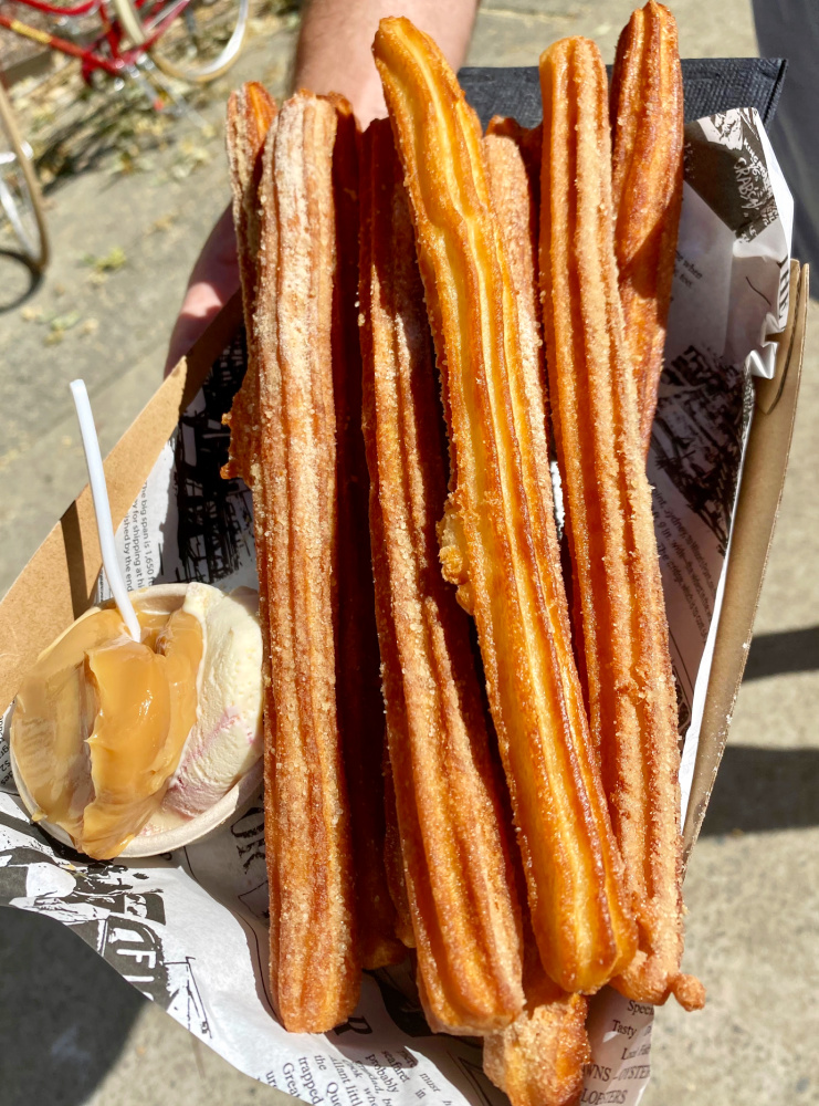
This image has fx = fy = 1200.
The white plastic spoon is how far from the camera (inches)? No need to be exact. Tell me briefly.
The camera is separated from the white plastic spoon by 13 inches.
